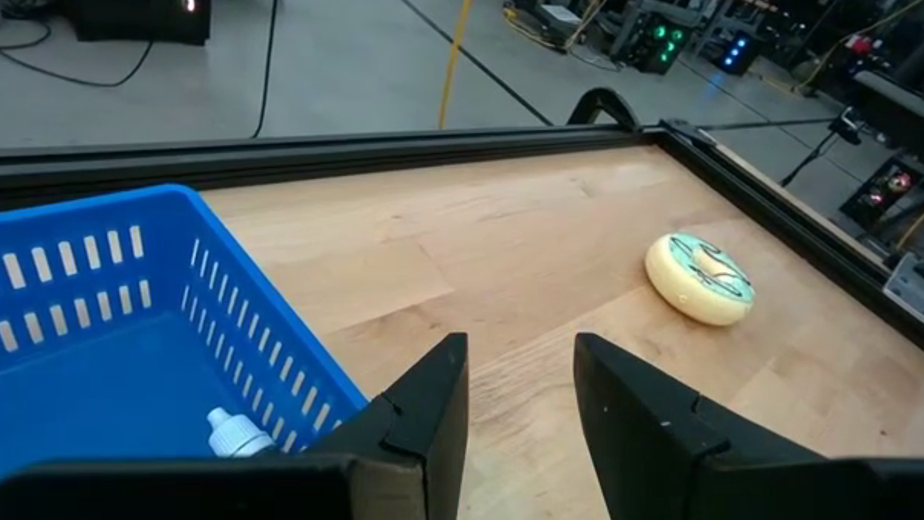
To get the green-and-white donut closer to the gripper, should someone slide it left or right in the camera image? -> left
Which side border of the image, right or left, has less space between it and the green-and-white donut? -> right
